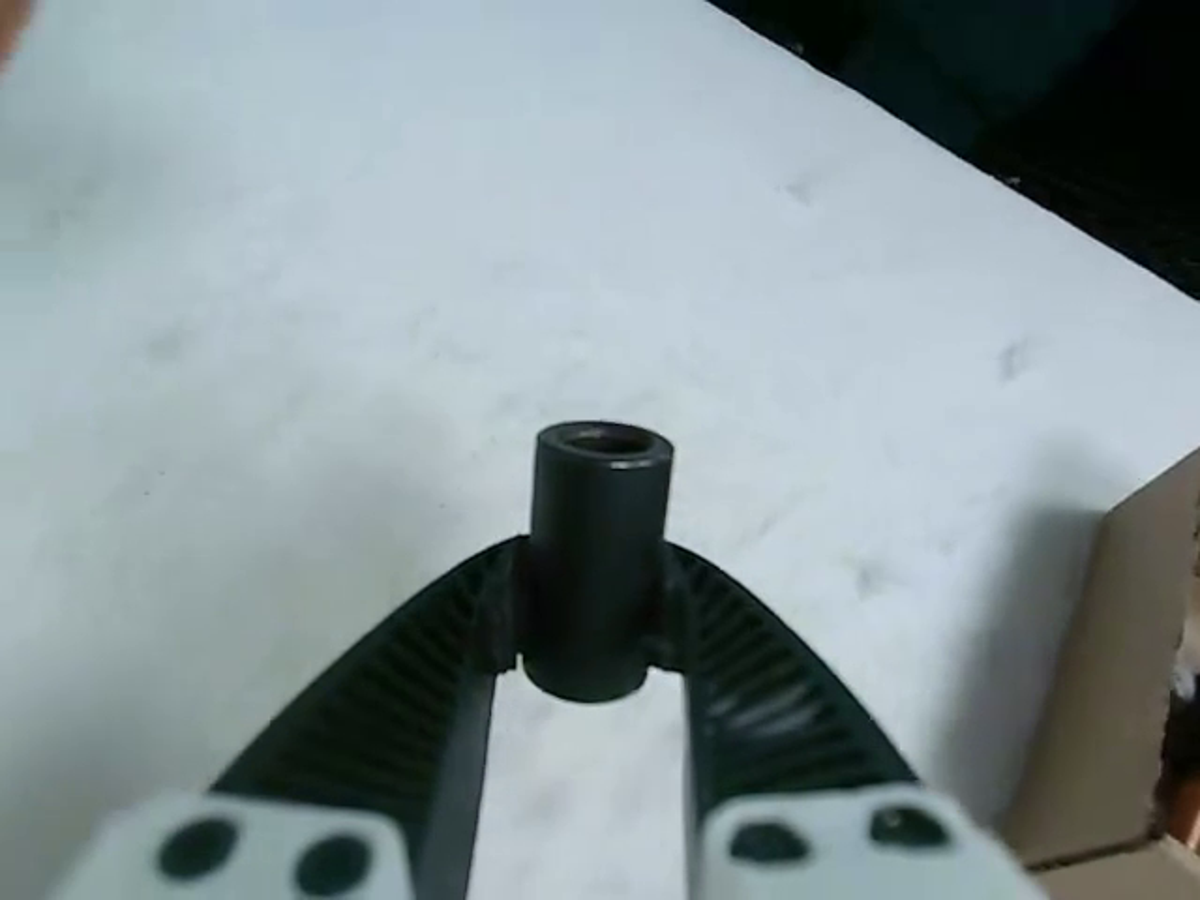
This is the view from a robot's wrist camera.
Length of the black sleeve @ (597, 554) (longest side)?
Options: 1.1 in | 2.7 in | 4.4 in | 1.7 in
1.7 in

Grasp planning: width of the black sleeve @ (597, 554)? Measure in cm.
2.0 cm

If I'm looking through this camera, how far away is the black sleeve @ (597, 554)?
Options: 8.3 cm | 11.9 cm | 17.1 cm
11.9 cm

